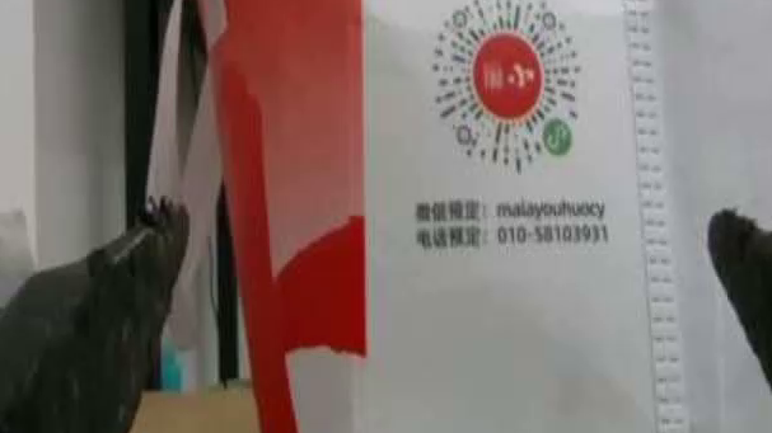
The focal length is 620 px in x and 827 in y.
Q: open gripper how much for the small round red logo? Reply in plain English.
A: The real width of the small round red logo is roughly 21 mm.
